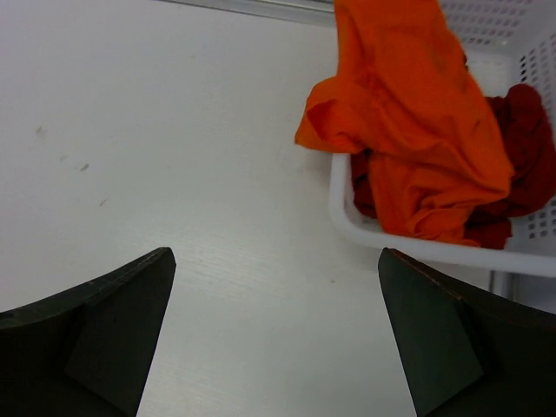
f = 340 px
**What lateral offset separates the orange fabric at (x=402, y=99) from the gripper's fingertips?**
Right 4.8 in

**how far forward must the claw go to be level with the orange fabric at (x=402, y=99)**
8.5 in

